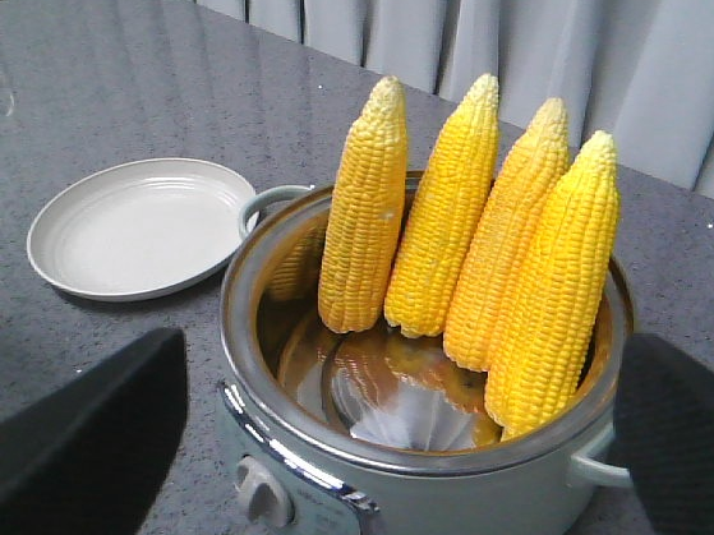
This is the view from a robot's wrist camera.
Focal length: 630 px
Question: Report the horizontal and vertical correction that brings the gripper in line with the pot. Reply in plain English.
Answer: It needs 1.4 inches left and 5.8 inches down.

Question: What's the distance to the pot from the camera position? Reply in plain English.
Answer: Somewhere near 11.5 inches.

